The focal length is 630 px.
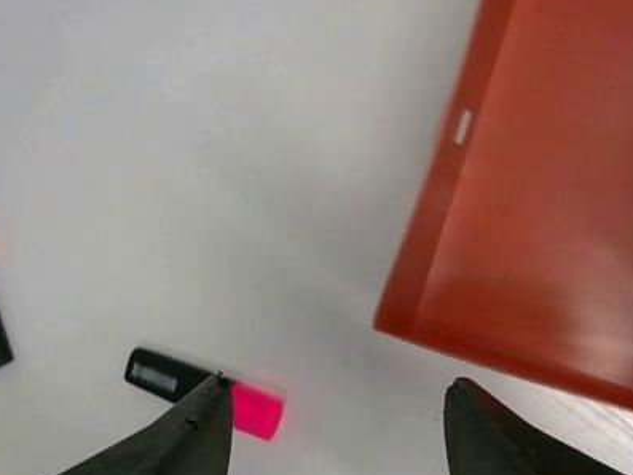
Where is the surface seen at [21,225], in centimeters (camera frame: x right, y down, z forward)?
(-20.2, -0.7, 44.2)

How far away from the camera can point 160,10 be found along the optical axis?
0.430 meters

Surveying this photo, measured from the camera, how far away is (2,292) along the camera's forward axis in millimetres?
440

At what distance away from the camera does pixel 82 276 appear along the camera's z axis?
0.425 meters

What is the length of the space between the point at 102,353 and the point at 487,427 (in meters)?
0.356

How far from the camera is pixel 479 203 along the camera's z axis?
292 millimetres

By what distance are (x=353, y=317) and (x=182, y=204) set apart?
0.436 feet

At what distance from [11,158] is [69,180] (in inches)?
1.93

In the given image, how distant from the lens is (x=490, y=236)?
28.8cm

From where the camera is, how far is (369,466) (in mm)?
360

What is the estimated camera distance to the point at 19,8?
1.510 ft

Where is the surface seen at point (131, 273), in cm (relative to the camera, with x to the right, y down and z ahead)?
(-12.0, 2.4, 41.5)

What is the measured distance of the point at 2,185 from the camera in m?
0.449

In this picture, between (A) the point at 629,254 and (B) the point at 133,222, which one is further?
(B) the point at 133,222

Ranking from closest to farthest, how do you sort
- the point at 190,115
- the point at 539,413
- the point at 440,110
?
the point at 539,413, the point at 440,110, the point at 190,115

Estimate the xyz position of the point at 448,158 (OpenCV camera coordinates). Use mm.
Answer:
(56, -33, 269)

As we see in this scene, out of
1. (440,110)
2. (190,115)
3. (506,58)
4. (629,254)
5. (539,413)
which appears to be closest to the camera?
(629,254)

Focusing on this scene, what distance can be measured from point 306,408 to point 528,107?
0.691ft

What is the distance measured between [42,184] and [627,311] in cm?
37.3

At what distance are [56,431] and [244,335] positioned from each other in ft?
0.491

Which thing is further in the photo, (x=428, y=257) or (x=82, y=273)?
(x=82, y=273)

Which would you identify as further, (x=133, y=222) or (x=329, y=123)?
(x=133, y=222)

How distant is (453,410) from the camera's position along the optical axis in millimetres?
134
